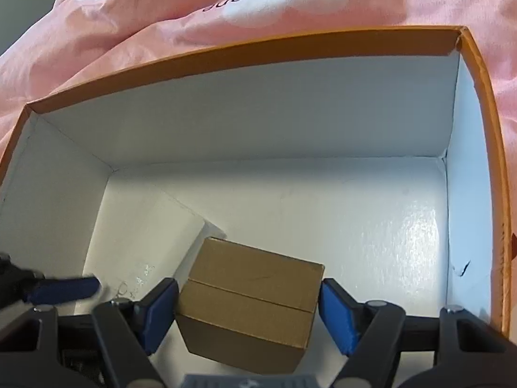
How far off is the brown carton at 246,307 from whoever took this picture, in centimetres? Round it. 13 centimetres
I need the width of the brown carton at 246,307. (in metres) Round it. 0.05 metres
